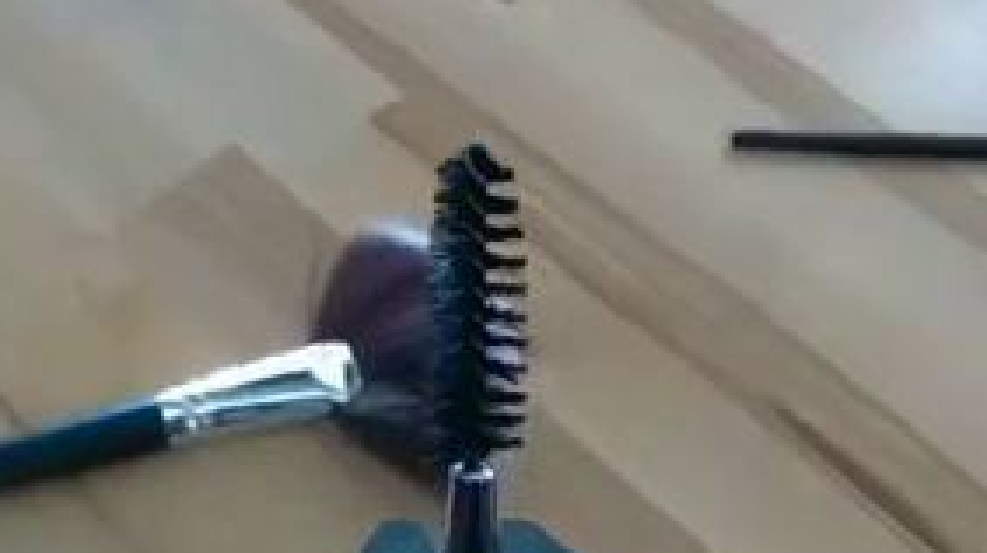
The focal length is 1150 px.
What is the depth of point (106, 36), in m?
0.312
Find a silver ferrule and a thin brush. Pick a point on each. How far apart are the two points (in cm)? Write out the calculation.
Silver ferrule: at (295, 383), depth: about 26.5 cm
Thin brush: at (474, 204), depth: about 11.8 cm
Gap in the image plane: about 3.3 cm
Depth gap = 26.5 - 11.8 = 14.7 cm
Distance = sqrt(gap in the image plane^2 + depth gap^2) = sqrt(3.3^2 + 14.7^2) = 15.1 cm
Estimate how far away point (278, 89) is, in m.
0.306
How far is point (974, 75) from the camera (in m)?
0.317
